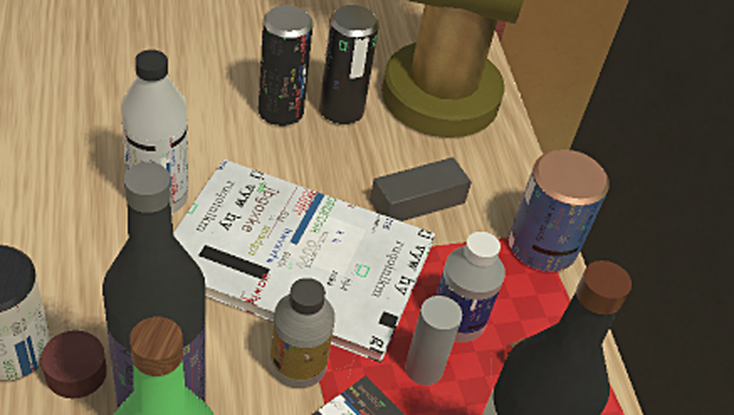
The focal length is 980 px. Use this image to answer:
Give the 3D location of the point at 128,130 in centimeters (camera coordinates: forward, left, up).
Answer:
(92.9, 22.8, 7.4)

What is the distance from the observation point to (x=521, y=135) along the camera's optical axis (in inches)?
45.71

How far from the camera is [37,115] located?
1085 mm

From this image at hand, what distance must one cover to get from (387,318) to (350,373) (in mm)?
66

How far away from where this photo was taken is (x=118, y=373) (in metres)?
0.760

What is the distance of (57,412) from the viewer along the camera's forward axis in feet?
2.756

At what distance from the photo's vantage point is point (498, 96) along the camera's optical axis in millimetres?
1148

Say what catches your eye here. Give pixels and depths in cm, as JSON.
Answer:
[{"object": "bottle", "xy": [546, 402], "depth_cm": 67.5}, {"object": "cylinder", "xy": [432, 340], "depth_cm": 85.5}]

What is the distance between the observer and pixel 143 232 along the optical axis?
0.651 metres

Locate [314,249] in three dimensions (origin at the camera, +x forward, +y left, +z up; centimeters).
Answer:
(98.0, 5.2, -4.2)

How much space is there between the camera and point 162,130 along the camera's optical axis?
3.021 feet

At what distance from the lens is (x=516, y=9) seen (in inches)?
40.12
